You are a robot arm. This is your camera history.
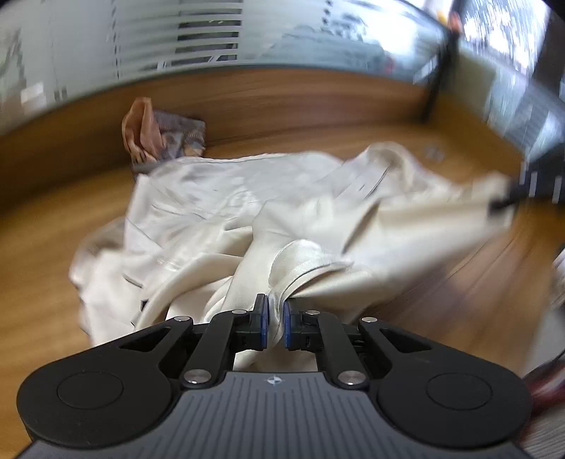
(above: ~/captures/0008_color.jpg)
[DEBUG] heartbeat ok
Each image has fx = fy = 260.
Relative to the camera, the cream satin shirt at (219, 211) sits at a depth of 32.8 cm.
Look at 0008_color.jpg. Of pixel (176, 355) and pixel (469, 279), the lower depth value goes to pixel (176, 355).
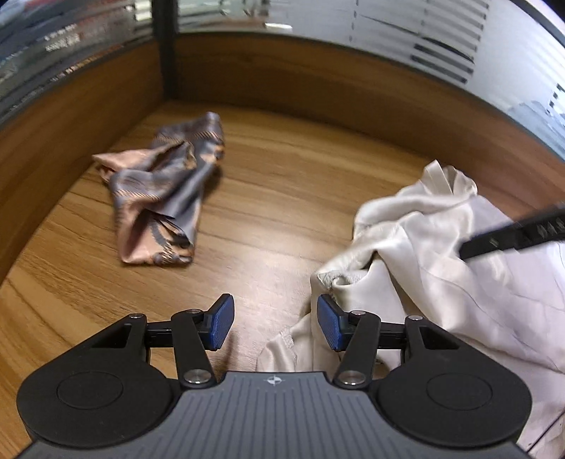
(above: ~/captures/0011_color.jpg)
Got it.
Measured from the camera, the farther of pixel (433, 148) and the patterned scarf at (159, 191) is pixel (433, 148).
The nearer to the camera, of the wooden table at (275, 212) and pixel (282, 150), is the wooden table at (275, 212).
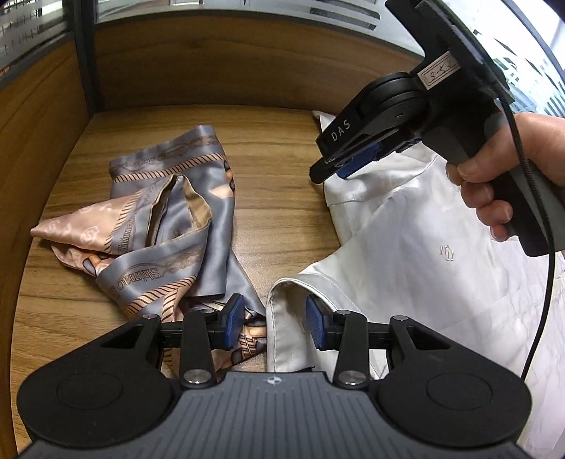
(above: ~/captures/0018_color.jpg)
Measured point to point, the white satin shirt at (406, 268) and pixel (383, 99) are 14.9 cm apart.
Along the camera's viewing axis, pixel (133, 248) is 14.0 cm out.
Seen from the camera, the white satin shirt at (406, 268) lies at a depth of 21.1 cm.
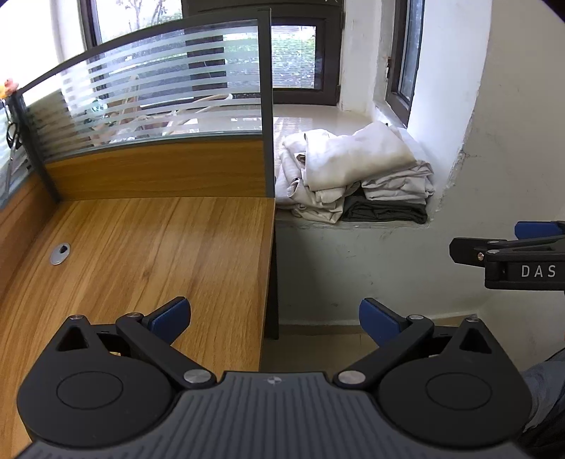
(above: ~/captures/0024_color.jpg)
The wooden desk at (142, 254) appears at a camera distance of 40.4 cm.
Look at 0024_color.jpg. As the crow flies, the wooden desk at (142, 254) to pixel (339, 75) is 137.6 cm.
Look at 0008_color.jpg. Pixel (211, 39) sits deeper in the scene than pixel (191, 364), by 24.9 cm.
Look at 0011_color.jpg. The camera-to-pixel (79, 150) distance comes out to 26.6 cm.
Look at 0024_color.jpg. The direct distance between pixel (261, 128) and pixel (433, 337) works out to 43.4 cm.
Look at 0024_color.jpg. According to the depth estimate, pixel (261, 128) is 43.9 cm from the camera.
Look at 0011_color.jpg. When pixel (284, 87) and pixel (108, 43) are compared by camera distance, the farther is pixel (284, 87).
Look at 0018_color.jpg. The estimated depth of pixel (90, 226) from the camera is 15.0 cm.
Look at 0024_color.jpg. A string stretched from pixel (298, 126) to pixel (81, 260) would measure 106.5 cm.
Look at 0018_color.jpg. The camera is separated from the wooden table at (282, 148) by 28.0 cm.
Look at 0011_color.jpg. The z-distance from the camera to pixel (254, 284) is 22.1 cm.
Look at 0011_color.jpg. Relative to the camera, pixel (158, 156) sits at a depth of 25.1 cm.
